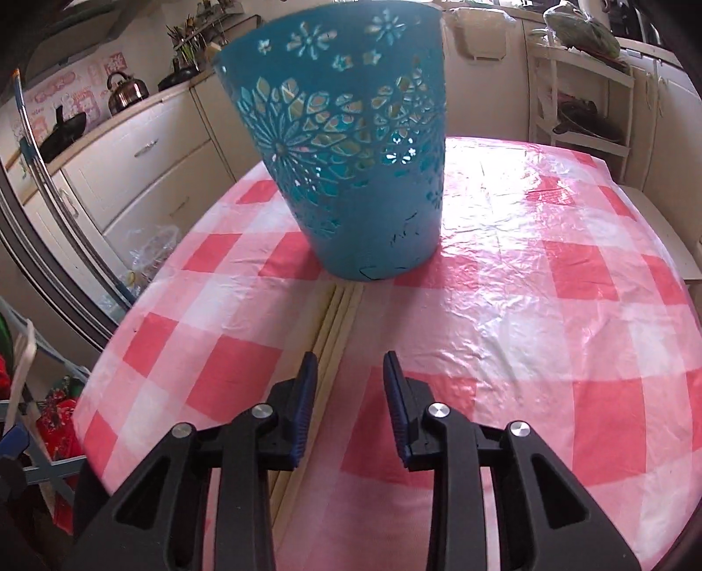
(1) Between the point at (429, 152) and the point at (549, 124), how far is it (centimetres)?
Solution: 92.5 cm
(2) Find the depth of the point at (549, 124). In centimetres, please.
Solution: 58.4 cm
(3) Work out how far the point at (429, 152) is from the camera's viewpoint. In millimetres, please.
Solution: 122 mm
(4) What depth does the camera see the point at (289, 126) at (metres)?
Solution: 0.100 m
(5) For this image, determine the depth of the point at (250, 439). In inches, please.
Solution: 2.6 in
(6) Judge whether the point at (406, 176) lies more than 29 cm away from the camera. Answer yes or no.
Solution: No
